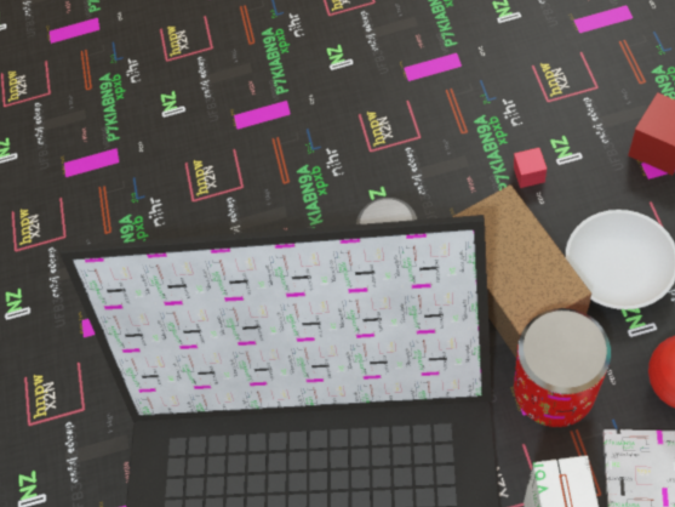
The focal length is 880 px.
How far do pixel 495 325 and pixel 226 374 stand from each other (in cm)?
25.8

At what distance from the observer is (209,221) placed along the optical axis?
3.074 feet

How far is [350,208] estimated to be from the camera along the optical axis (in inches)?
36.17

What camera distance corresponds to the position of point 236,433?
0.817m

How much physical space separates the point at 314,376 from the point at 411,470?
4.72 inches

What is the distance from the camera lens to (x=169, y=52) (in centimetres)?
104.8

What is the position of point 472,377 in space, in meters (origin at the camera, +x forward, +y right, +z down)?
(0.775, 0.120, 0.111)

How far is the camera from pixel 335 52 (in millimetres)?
1012

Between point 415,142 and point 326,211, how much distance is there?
123 millimetres

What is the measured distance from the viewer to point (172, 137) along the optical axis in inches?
39.06

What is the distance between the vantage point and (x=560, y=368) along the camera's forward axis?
0.698 metres

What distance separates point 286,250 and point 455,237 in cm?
13.3

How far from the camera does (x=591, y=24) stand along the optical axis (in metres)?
0.977

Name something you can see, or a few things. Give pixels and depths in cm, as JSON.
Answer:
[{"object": "cube", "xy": [530, 167], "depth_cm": 87.9}, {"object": "bowl", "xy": [623, 258], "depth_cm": 84.4}]

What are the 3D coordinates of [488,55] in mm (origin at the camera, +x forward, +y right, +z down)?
(979, 170, -222)
